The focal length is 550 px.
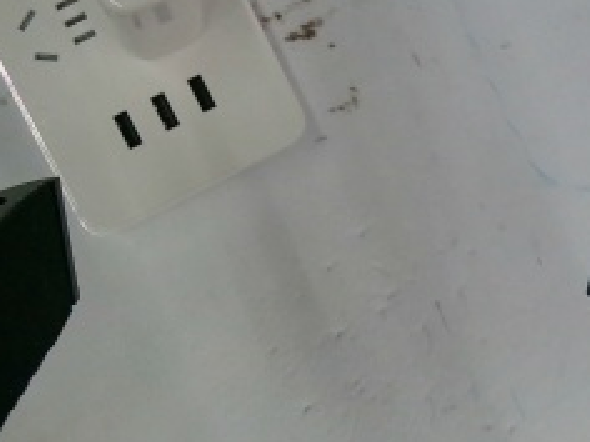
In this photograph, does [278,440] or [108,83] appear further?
[278,440]

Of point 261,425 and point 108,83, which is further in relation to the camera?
point 261,425

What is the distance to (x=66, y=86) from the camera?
6.99 inches

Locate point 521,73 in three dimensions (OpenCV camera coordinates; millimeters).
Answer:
(95, -62, 228)

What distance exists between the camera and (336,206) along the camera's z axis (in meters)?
0.222

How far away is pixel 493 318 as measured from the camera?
23.4cm

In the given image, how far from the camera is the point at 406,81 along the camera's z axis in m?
0.222

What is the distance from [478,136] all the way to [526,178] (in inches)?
1.09

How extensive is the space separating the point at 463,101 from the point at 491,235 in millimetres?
58

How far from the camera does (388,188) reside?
8.82 inches

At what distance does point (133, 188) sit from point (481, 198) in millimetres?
141

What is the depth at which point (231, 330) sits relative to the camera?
0.720ft

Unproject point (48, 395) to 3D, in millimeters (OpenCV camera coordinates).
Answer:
(-96, 68, 211)

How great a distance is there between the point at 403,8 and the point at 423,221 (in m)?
0.087

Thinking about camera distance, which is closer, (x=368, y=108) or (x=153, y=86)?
(x=153, y=86)

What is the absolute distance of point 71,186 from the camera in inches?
7.10

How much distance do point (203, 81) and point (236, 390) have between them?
4.82 inches

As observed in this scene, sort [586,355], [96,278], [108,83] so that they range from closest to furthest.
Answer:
[108,83]
[96,278]
[586,355]

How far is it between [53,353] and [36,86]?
103mm

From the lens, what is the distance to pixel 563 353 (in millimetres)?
240

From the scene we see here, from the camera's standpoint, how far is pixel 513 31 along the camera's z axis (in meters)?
0.226

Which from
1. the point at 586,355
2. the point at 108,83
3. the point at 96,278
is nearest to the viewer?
the point at 108,83

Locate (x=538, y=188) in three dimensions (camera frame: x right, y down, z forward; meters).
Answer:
(0.103, -0.014, 0.233)
